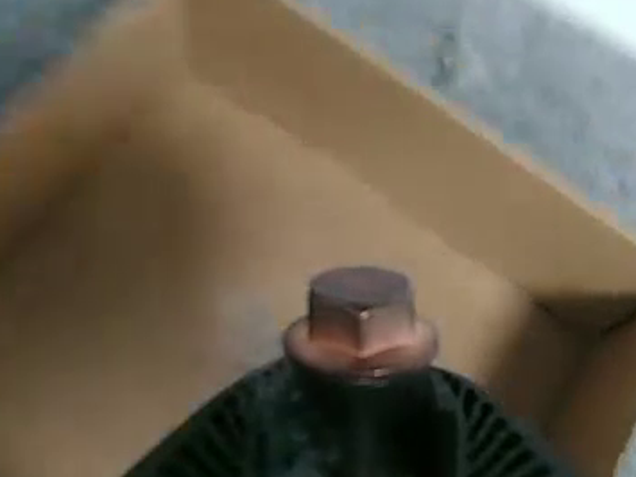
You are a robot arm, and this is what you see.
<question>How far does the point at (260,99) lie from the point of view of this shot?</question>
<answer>Estimated at 25.5 centimeters.</answer>
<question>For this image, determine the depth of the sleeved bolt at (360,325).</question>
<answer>Depth: 10.6 centimeters.</answer>
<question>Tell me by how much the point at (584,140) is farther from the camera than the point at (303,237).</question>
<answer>4.1 centimeters.</answer>
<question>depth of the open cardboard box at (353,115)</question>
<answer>Roughly 23.6 centimeters.</answer>
